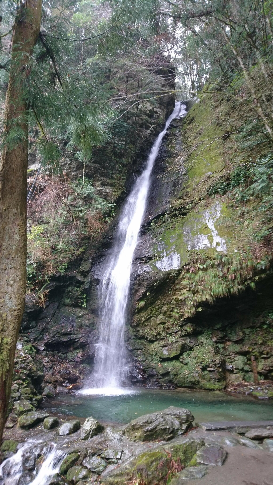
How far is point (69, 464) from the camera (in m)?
3.547
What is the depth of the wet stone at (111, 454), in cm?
346.7
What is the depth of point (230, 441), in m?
3.408
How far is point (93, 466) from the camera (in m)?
3.428
